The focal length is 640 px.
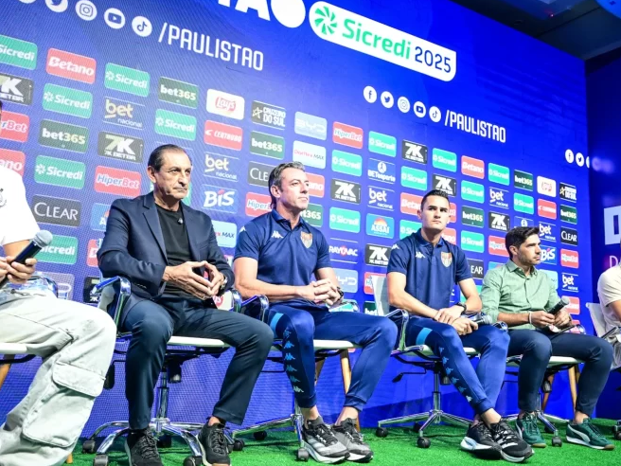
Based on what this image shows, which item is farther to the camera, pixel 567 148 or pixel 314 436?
pixel 567 148

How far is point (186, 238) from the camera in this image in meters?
2.87

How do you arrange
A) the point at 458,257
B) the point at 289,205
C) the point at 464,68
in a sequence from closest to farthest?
the point at 289,205, the point at 458,257, the point at 464,68

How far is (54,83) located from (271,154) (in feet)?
4.63

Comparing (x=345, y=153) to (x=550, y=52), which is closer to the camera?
(x=345, y=153)

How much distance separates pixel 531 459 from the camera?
9.46ft

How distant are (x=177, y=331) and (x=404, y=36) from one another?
11.7ft

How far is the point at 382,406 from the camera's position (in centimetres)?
453

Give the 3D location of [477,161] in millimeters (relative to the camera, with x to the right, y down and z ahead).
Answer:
(1452, -620, 5549)

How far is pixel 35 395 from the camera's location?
1.77 m

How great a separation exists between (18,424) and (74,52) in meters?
2.50

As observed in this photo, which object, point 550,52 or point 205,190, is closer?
point 205,190

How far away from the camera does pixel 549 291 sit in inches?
160

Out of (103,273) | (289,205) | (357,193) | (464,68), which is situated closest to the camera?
(103,273)

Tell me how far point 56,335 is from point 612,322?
142 inches

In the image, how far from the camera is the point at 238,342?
103 inches

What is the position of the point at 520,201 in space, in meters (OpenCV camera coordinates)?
(1.90, -0.29, 5.77)

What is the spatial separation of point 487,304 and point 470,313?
0.13m

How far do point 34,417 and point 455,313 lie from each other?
237 centimetres

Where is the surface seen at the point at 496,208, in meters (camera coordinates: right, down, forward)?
(1.63, -0.21, 5.58)

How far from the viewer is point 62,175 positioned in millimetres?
3472

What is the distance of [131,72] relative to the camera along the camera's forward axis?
3813 mm

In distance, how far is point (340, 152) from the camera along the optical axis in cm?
466
